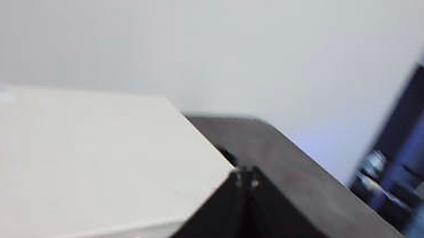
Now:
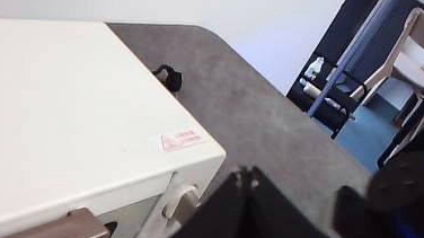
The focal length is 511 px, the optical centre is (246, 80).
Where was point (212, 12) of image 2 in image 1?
[266, 102]
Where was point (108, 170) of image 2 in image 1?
[163, 210]
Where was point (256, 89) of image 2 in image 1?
[309, 173]
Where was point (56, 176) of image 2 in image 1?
[118, 210]
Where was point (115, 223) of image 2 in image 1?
out of view
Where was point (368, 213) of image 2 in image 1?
moved
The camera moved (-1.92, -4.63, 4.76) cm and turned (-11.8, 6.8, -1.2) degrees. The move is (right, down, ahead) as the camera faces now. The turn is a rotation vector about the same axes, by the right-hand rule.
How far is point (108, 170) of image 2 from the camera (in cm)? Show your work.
Same point in image 1: (163, 210)
Lens distortion: small
Without the rotation = (163, 210) rotated by (11.8, -6.8, 1.2) degrees = (101, 102)
Shift in y = 102 - 170 = -68 px
Pixels from centre = 102 - 80 = 22 px
Depth = (focal length * move down - pixels from centre * move ahead) / shift = (511 * (-4.63) - 22 * 4.76) / (-68) = (-2365.93 - 104.72) / (-68) = -2470.65 / (-68) = 36.3 cm
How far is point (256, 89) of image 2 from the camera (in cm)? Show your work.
Same point in image 1: (309, 173)
Lens distortion: small
Without the rotation = (309, 173) rotated by (11.8, -6.8, 1.2) degrees = (246, 67)
Shift in y = 67 - 89 = -22 px
Pixels from centre = 67 - 80 = -13 px
Depth = (focal length * move down - pixels from centre * move ahead) / shift = (511 * (-4.63) - (-13) * 4.76) / (-22) = (-2365.93 - (-61.88)) / (-22) = -2304.05 / (-22) = 104.7 cm
